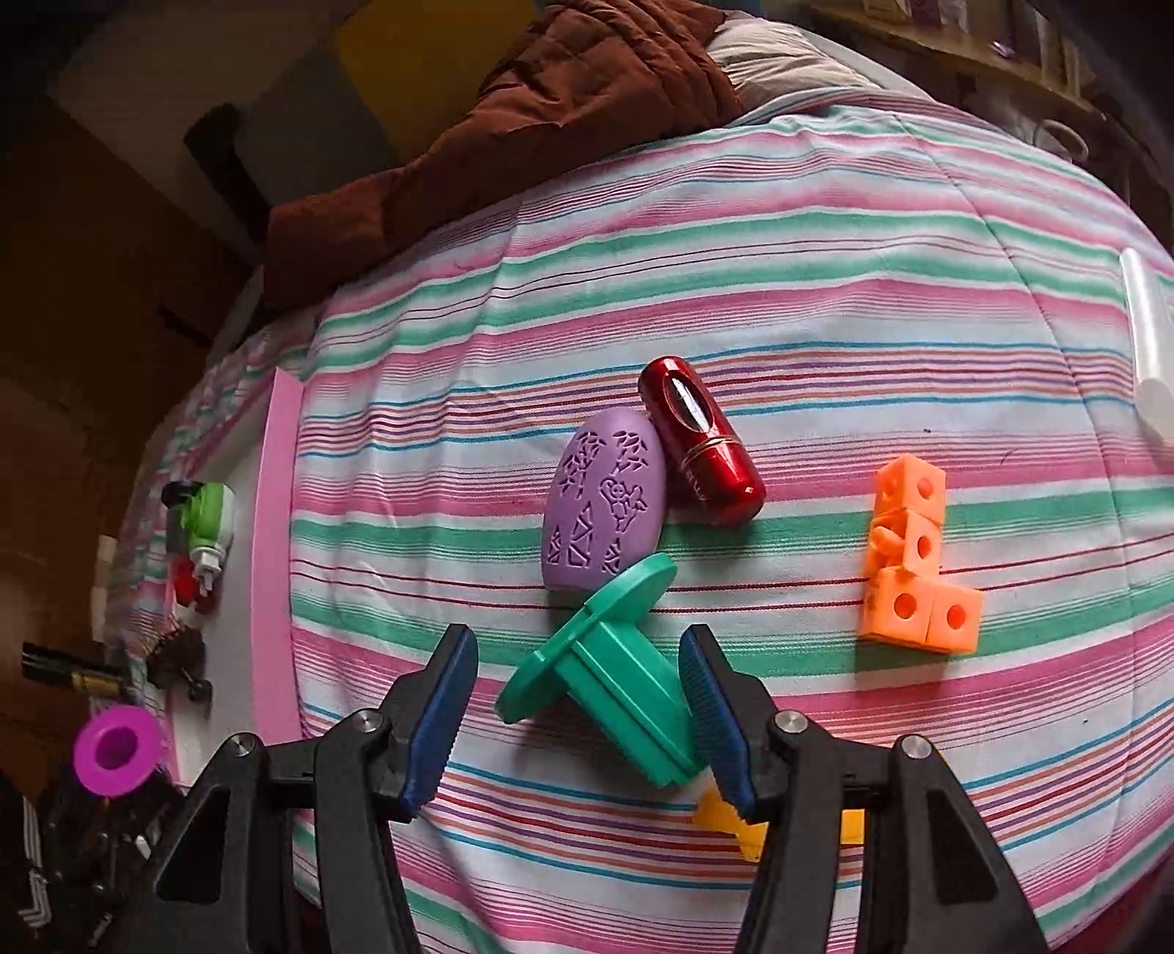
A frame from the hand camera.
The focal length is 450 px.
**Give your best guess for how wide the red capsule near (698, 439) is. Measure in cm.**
approx. 2.5cm

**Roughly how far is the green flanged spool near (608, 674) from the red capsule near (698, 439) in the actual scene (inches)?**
approx. 3.3in

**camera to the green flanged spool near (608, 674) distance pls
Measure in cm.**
approx. 11.9cm

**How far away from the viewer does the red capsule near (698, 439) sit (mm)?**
approx. 150mm

